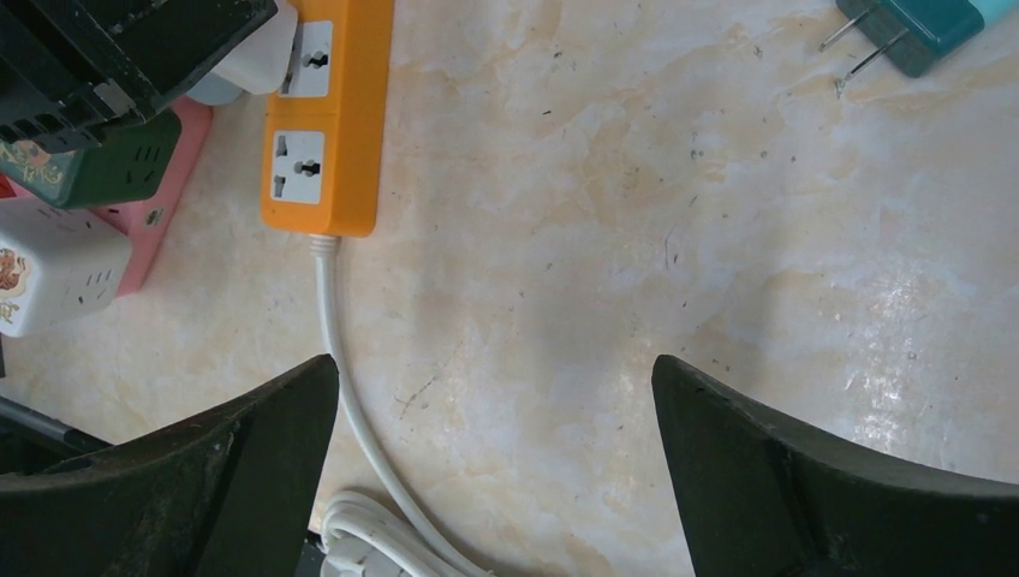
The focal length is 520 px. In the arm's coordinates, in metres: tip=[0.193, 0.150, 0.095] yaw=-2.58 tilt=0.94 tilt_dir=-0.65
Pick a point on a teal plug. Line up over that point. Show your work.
Teal plug: pixel (918, 29)
Spot straight below the gripper: (584, 337)
Offset right in the picture ~ 0.110 m
Offset up in the picture ~ 0.098 m
Picture right, in the arm's axes = (cos(yaw), sin(yaw)) = (cos(-2.58), sin(-2.58)) = (-0.846, -0.533)
Picture up, in the arm's axes = (-sin(yaw), cos(yaw)) = (0.533, -0.846)
Move = offset right * picture right + offset up * picture up = 0.110 * (-0.846, -0.533) + 0.098 * (0.533, -0.846) = (-0.041, -0.142) m
New position = tip + move = (0.193, 0.150) + (-0.041, -0.142) = (0.152, 0.008) m
Distance to move = sqrt((-0.041)**2 + (-0.142)**2) = 0.148 m
Lined up before moving (within 0.02 m)? 0.148 >= 0.02, so no
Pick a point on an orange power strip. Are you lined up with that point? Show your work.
Orange power strip: pixel (327, 105)
Spot straight below the gripper: (584, 337)
Offset right in the picture ~ -0.111 m
Offset up in the picture ~ 0.105 m
Picture right, in the arm's axes = (cos(yaw), sin(yaw)) = (cos(-2.58), sin(-2.58)) = (-0.846, -0.533)
Picture up, in the arm's axes = (-sin(yaw), cos(yaw)) = (0.533, -0.846)
Move = offset right * picture right + offset up * picture up = -0.111 * (-0.846, -0.533) + 0.105 * (0.533, -0.846) = (0.150, -0.030) m
New position = tip + move = (0.193, 0.150) + (0.150, -0.030) = (0.343, 0.120) m
Distance to move = sqrt(0.150**2 + (-0.030)**2) = 0.153 m
Lined up (within 0.02 m)? 0.153 >= 0.02, so no
